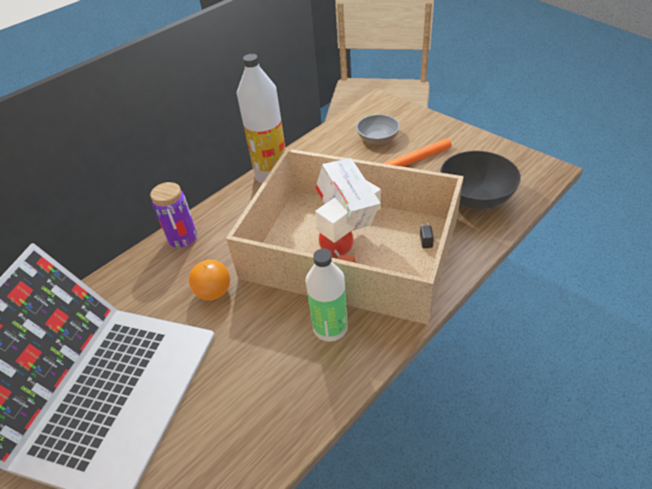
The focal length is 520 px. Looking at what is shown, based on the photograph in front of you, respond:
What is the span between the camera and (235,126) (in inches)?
62.91

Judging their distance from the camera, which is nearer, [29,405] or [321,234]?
[29,405]

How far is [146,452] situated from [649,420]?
1.650m

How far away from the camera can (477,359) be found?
1935 millimetres

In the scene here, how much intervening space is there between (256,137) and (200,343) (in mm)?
496

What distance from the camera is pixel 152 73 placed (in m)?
1.314

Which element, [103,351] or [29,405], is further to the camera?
[103,351]

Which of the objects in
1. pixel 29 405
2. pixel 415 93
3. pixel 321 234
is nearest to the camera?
pixel 29 405

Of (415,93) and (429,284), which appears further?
(415,93)

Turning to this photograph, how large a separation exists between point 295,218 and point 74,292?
484 mm

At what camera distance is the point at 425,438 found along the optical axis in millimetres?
1741

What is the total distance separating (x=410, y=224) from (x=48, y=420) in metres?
0.792

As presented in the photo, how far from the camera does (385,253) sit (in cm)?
110.3

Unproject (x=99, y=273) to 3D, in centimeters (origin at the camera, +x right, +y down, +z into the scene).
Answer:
(-49.2, 6.3, 112.8)

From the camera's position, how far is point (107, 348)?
0.975 metres

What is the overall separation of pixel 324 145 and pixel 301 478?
859 millimetres

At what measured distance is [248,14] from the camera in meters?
1.442

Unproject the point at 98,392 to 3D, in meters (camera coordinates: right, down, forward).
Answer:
(-0.398, 0.259, 0.911)

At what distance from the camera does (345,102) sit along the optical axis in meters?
2.384

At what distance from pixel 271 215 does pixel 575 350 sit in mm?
1372

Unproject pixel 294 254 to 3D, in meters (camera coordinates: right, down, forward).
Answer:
(-0.058, 0.019, 0.964)

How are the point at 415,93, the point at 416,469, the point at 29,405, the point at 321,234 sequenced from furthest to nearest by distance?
1. the point at 415,93
2. the point at 416,469
3. the point at 321,234
4. the point at 29,405

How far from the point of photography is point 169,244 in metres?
1.167
